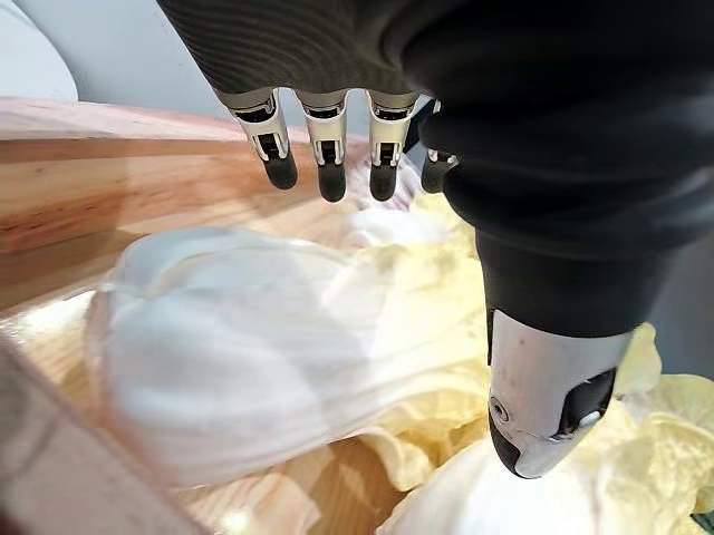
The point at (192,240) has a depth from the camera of 14.8 cm.
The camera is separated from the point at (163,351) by 12.6 cm.
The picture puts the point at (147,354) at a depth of 12.4 cm.
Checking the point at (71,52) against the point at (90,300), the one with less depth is the point at (90,300).
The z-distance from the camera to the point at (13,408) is 6.5 cm.
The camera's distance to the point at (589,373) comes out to 7.1 cm.
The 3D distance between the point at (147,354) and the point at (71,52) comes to 73.4 cm.
